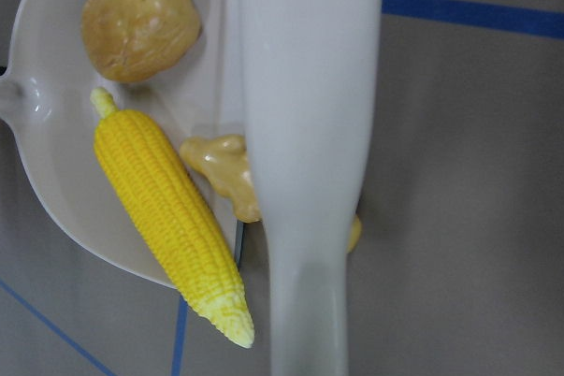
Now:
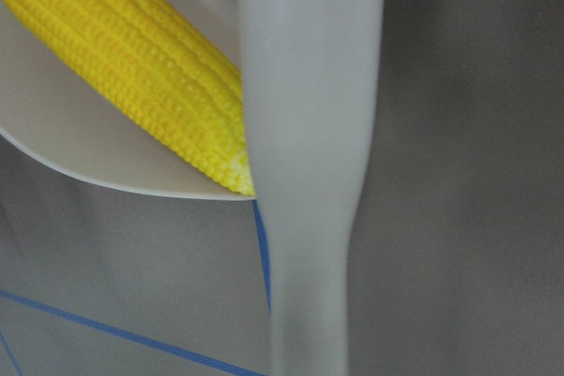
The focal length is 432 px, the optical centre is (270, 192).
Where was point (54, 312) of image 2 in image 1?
[28, 307]
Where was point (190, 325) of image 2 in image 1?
[119, 355]
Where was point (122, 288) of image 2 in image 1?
[82, 311]
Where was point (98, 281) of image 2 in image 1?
[67, 299]
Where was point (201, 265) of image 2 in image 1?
[138, 318]
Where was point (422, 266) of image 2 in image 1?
[264, 375]
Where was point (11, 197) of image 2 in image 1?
[27, 218]
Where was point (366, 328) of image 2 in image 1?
out of view
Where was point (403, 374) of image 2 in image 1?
out of view
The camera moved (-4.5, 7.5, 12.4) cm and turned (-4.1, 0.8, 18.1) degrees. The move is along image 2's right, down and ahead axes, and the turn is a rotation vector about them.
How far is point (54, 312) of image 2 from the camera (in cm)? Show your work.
In image 1: (28, 307)
Lens distortion: small
With the camera's turn undone = (28, 307) rotated by (4.1, -0.8, -18.1) degrees = (68, 344)
Disparity in y = 344 - 312 = 32 px
Pixels from centre = 344 - 192 = 152 px
Depth = (focal length · move down - pixels from centre · move ahead) / disparity = (432 · 7.5 - 152 · 12.4) / 32 = (3240 - 1884.8) / 32 = 1355.2 / 32 = 42.4 cm
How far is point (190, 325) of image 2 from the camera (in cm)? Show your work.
In image 1: (119, 355)
Lens distortion: small
With the camera's turn undone = (119, 355) rotated by (4.1, -0.8, -18.1) degrees = (169, 360)
Disparity in y = 360 - 325 = 35 px
Pixels from centre = 360 - 192 = 168 px
Depth = (focal length · move down - pixels from centre · move ahead) / disparity = (432 · 7.5 - 168 · 12.4) / 35 = (3240 - 2083.2) / 35 = 1156.8 / 35 = 33.1 cm
